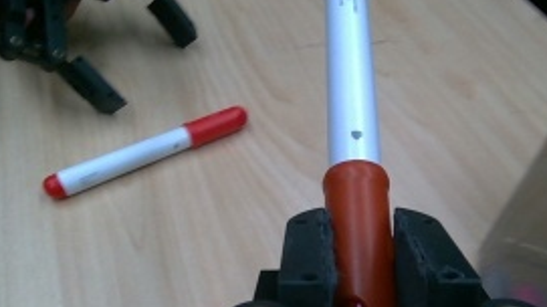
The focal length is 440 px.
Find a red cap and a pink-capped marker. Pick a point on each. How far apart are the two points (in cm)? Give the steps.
Red cap: pixel (225, 122), depth ≈ 30.1 cm
Pink-capped marker: pixel (198, 132), depth ≈ 29.3 cm
Difference across the image ≈ 1.8 cm
Depth difference = 30.1 - 29.3 = 0.8 cm
Total distance = sqrt(difference across the image^2 + depth difference^2) = sqrt(1.8^2 + 0.8^2) = 2.0 cm
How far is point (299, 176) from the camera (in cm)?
30.3
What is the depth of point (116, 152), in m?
0.269
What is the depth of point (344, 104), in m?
0.121
